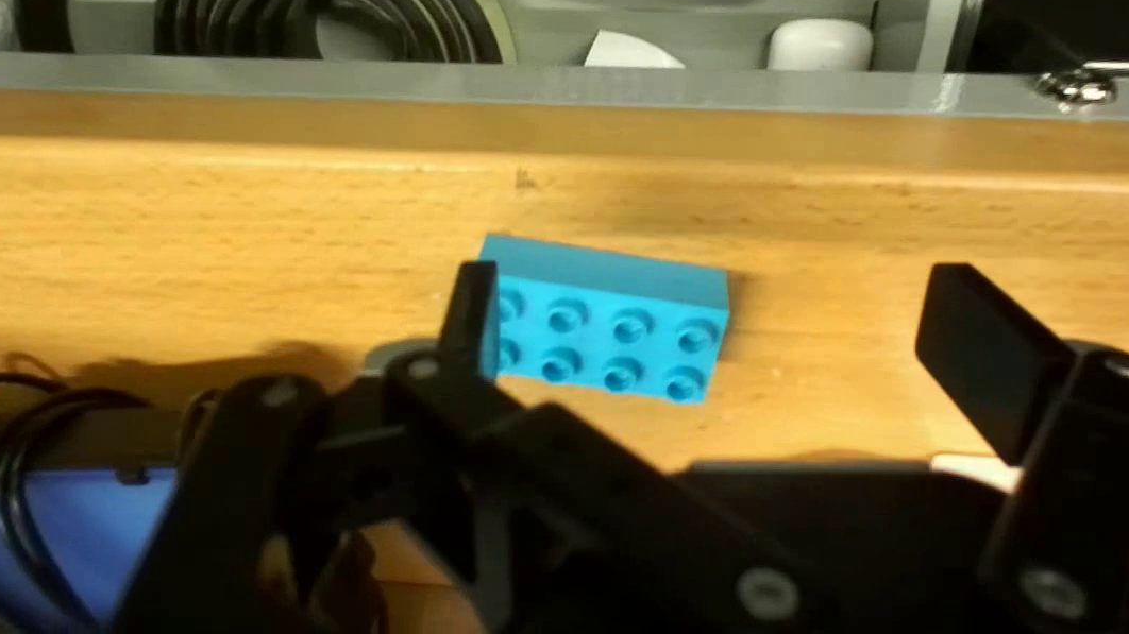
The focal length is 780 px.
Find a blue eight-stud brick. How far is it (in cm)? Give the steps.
Location: (610, 323)
Endpoints: (589, 387), (609, 252)
Size in the image = sqrt((609 - 589)^2 + (387 - 252)^2) = 136 px
Physical size: about 3.6 cm
Depth = focal length * physical size / size in the image = 780 * 3.6 / 136 = 20.6 cm
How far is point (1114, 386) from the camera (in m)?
0.111
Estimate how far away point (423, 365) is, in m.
0.114
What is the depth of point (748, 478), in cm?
9.4
